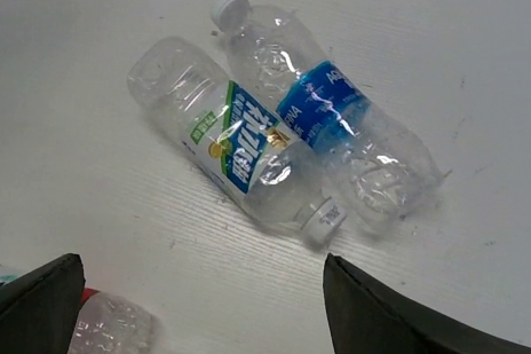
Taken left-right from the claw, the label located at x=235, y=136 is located 0.015 m right.
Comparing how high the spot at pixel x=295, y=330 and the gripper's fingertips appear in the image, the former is lower.
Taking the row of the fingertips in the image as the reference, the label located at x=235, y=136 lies above it.
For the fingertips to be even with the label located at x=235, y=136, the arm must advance 0.159 m.
